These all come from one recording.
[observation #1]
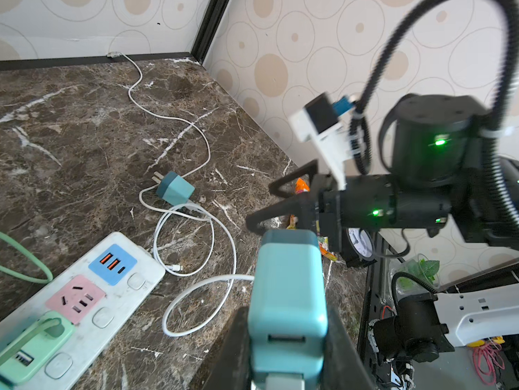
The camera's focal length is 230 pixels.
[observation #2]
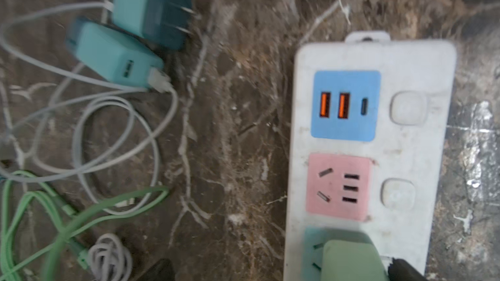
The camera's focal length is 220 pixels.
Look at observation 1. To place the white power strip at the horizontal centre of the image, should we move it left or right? right
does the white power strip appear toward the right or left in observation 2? right
